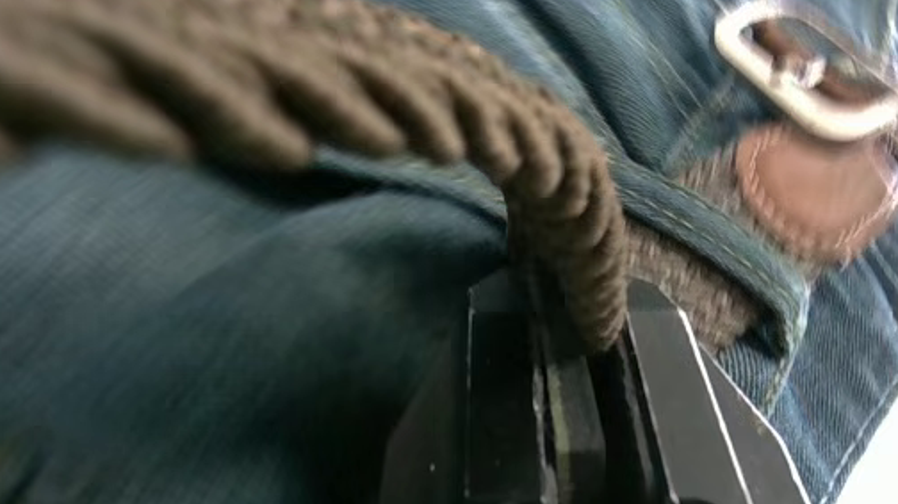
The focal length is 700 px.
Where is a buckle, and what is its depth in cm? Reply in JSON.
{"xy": [786, 79], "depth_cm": 14.9}
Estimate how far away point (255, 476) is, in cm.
7.8
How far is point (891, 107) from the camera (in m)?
0.154
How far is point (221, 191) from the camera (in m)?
0.090
